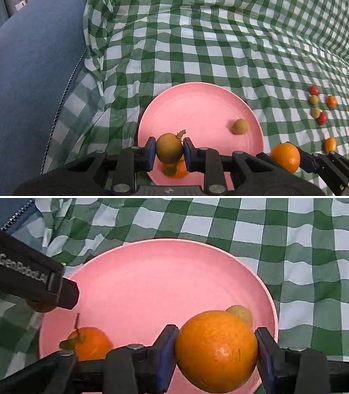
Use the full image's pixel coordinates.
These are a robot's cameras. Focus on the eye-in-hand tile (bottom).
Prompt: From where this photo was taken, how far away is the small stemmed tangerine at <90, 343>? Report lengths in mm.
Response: It's roughly 227 millimetres from the lens.

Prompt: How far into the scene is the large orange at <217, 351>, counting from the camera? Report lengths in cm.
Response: 11.8 centimetres from the camera.

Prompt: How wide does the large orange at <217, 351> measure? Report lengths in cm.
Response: About 3.3 centimetres, judging by the image.

